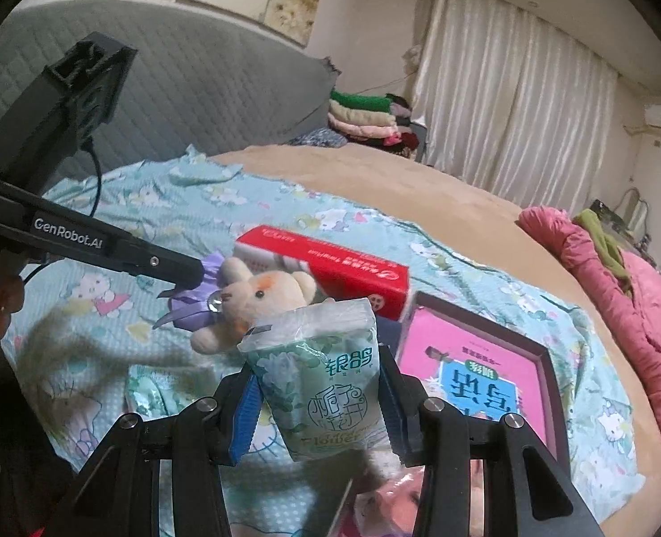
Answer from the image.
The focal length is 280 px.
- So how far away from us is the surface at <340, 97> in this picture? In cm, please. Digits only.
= 171.8
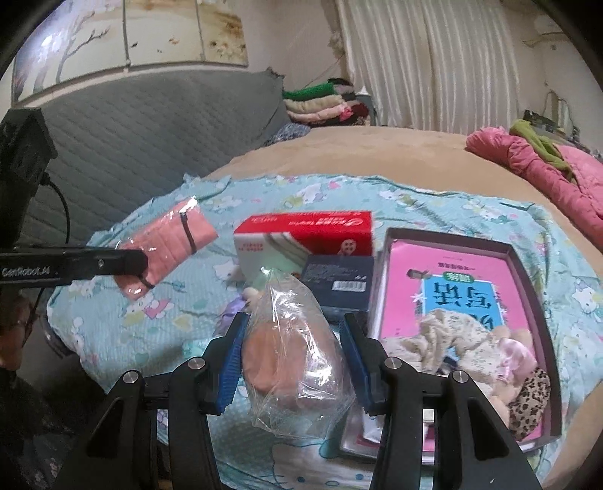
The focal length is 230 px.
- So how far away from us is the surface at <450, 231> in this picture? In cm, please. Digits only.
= 36.3
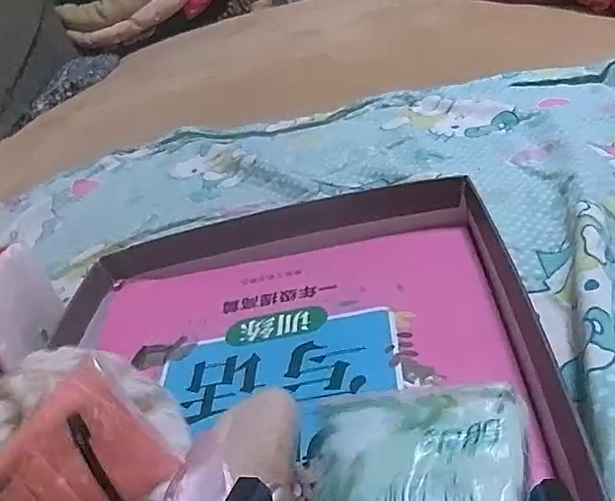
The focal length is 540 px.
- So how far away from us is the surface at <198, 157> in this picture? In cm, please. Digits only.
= 52.9
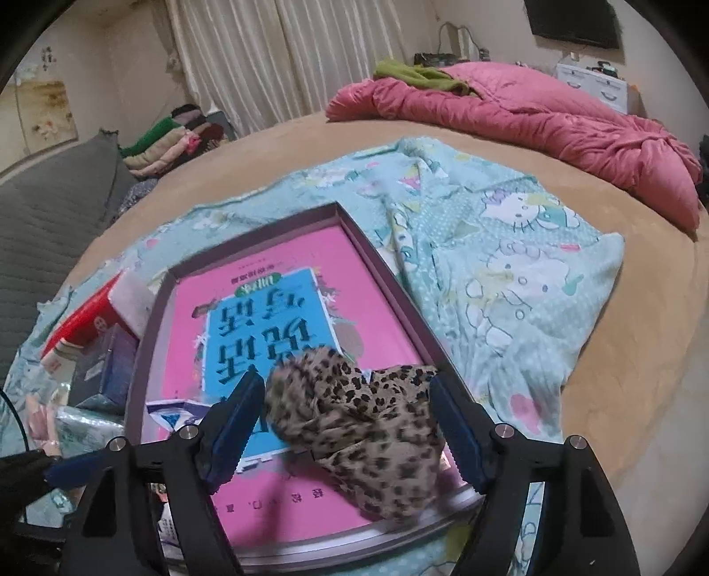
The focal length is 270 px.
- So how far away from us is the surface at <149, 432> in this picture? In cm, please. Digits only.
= 15.6
